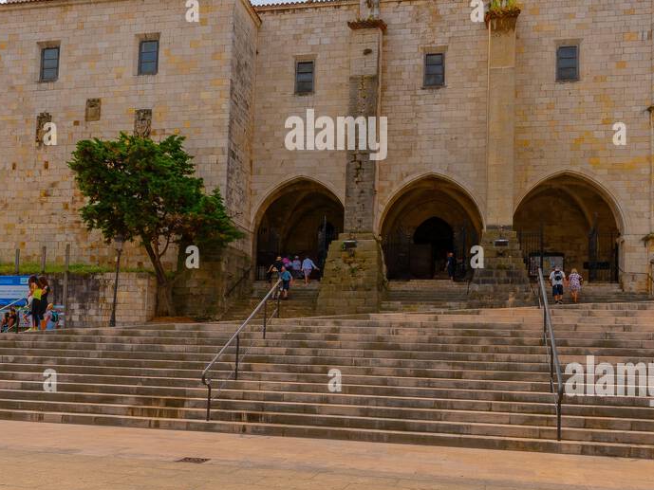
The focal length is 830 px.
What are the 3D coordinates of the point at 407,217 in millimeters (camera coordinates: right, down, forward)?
(2847, -984, 29235)

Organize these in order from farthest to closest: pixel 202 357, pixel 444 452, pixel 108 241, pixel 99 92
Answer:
pixel 99 92 > pixel 108 241 > pixel 202 357 > pixel 444 452

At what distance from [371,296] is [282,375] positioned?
892 cm

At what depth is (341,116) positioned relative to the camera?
26.5 m

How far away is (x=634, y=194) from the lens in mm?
24236

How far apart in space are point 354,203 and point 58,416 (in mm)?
13685

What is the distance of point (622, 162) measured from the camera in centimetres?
2440

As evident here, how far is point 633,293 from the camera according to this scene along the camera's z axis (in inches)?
921

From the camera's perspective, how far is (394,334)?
15.6 m

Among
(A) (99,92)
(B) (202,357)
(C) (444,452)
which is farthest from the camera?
(A) (99,92)

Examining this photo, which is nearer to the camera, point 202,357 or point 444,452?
point 444,452

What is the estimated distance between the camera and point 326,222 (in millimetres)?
29045

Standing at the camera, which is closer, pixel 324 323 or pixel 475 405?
pixel 475 405

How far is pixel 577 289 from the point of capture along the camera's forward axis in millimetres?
21385

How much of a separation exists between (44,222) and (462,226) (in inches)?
538

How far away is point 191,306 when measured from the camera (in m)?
23.8

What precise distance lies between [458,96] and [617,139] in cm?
495

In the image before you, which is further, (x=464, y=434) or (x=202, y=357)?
(x=202, y=357)

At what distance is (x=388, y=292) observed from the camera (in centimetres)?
2360

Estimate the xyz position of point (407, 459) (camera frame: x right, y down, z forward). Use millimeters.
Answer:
(914, 2410, 9587)

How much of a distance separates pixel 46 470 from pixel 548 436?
251 inches

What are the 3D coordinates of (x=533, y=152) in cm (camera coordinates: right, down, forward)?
(632, -284, 2513)

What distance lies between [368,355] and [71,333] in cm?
636
